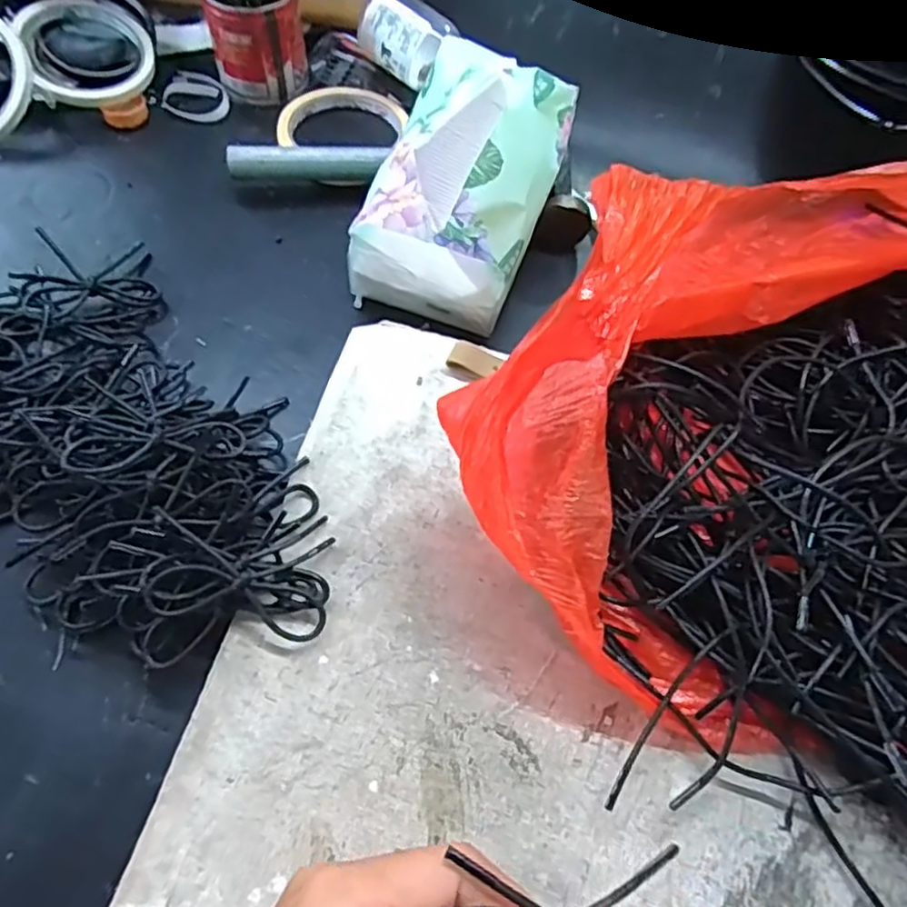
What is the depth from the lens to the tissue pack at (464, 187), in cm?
39.0
